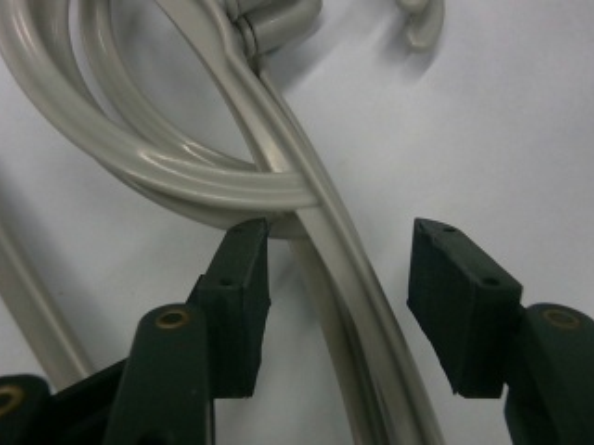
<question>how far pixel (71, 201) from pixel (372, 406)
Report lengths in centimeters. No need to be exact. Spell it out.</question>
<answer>eleven centimetres</answer>
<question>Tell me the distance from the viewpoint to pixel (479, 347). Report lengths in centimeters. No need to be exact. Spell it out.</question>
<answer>seven centimetres</answer>
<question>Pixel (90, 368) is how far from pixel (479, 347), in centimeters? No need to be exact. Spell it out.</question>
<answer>nine centimetres</answer>
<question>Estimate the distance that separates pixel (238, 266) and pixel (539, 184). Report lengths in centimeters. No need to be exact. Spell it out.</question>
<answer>thirteen centimetres</answer>
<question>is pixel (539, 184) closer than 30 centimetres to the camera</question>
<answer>yes</answer>
